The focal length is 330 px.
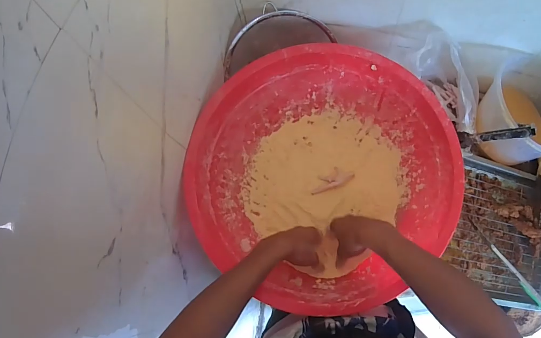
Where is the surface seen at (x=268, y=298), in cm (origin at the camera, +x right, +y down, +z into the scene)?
(-0.7, 19.0, 46.0)

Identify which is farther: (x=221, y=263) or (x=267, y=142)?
(x=267, y=142)

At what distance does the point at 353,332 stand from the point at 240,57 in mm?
531

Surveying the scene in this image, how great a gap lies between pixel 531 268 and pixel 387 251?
0.43 m

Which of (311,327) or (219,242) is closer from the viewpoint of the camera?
(311,327)

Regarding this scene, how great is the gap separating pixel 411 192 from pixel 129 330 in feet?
1.76

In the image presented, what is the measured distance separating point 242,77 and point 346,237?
0.31 metres

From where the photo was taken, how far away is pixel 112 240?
0.36 metres

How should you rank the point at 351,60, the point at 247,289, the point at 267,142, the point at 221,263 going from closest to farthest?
the point at 247,289
the point at 221,263
the point at 351,60
the point at 267,142

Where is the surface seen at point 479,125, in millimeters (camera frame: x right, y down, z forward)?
(427, -94, 578)

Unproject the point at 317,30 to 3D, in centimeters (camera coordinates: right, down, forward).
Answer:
(8.7, -27.6, 60.9)

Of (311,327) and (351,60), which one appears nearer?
(311,327)

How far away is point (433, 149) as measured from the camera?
0.52 meters

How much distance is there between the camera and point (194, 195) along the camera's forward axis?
0.51 meters

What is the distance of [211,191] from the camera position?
1.853 feet

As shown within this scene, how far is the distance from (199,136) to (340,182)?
280mm

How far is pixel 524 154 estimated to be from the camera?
510 mm

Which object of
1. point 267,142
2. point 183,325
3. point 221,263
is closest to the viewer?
point 183,325

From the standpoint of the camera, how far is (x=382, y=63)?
519mm

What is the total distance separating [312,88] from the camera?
0.63m

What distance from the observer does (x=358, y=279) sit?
518 mm

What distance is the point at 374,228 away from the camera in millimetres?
443

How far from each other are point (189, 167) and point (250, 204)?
16.9cm
